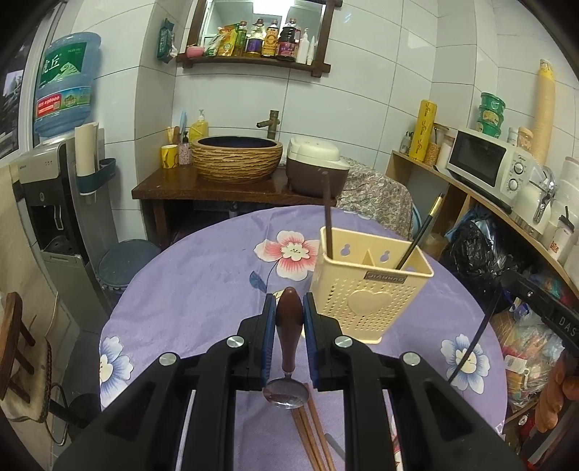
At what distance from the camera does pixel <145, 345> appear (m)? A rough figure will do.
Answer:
0.24 m.
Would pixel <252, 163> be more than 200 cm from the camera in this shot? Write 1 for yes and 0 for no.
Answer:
0
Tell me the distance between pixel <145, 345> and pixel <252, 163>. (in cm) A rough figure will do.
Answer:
66 cm.
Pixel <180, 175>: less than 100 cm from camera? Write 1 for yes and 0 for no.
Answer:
1
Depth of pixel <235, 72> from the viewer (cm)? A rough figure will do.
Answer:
83 cm.
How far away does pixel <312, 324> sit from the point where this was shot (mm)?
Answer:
90 mm.
